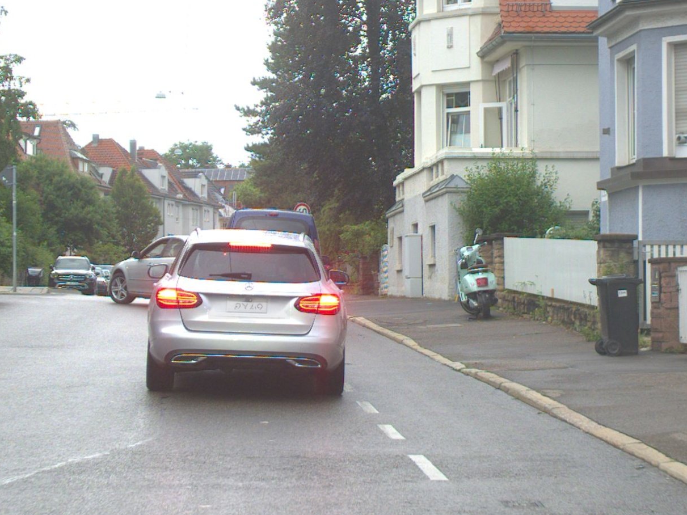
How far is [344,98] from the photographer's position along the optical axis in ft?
172

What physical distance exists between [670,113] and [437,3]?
19.1m

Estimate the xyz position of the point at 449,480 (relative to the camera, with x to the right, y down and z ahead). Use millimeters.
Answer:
(643, 1352, 11865)

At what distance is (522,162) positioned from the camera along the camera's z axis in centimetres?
4048

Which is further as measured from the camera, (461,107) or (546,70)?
(461,107)

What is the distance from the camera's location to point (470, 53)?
4384 centimetres

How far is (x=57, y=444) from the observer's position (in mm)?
13357

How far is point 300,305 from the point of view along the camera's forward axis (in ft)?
53.7

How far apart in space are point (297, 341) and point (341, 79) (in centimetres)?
3854

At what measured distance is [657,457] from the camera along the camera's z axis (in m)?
12.8

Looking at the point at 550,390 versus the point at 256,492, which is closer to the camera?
the point at 256,492

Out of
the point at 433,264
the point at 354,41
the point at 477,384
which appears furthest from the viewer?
the point at 354,41

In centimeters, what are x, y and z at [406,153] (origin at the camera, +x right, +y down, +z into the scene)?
(168, -275, 5203)

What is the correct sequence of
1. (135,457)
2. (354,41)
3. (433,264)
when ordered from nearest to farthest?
(135,457)
(433,264)
(354,41)

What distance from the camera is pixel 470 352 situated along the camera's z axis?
23.9 metres

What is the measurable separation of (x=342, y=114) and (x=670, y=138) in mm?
25653

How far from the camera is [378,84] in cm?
5322

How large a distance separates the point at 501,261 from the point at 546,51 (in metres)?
10.2

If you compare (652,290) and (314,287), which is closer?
(314,287)

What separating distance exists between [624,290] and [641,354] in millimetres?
794

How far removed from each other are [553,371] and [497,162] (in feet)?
67.4

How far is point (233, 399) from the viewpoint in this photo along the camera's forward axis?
16594 millimetres

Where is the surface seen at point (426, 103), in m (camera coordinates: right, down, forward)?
(2.29, -4.21, 53.50)
